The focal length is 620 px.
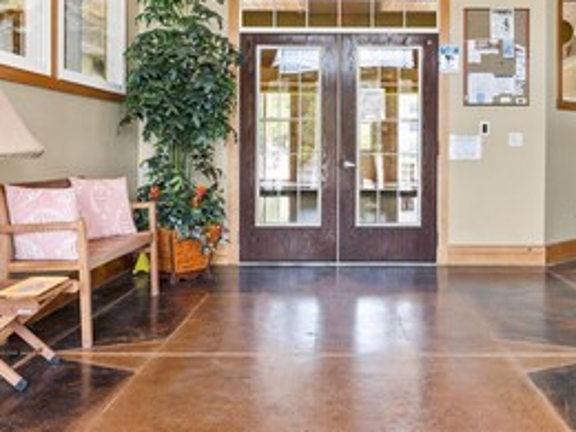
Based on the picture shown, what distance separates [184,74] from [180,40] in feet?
0.85

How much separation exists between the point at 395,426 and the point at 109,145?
3.40 metres

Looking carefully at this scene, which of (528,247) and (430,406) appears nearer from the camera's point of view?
(430,406)

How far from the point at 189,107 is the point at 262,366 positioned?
251 centimetres

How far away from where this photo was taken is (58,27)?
3895 millimetres

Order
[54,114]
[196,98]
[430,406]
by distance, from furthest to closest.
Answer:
[196,98] > [54,114] > [430,406]

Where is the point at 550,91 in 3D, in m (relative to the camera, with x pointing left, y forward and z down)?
(-2.31, 5.20, -1.09)

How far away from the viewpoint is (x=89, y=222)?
398 centimetres

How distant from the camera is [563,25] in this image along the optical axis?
5.39 meters

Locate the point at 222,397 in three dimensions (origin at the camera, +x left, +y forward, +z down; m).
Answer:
(0.25, 2.63, 0.72)

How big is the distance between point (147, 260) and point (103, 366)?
80.9 inches

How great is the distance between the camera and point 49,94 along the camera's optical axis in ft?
12.7

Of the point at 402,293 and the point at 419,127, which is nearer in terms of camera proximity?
the point at 402,293

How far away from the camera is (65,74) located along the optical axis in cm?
405

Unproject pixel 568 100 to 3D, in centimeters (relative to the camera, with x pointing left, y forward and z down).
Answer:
(-258, 544, -106)

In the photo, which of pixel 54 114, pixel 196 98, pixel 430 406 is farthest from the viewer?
pixel 196 98

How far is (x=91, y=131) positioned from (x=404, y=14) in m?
2.76

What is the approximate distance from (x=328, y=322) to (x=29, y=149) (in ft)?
6.05

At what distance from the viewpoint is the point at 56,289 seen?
9.41 feet

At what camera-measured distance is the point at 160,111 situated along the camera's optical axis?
4.86 meters

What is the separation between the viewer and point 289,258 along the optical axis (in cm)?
554

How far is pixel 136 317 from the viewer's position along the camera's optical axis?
3866 mm

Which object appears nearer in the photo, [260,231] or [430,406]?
[430,406]
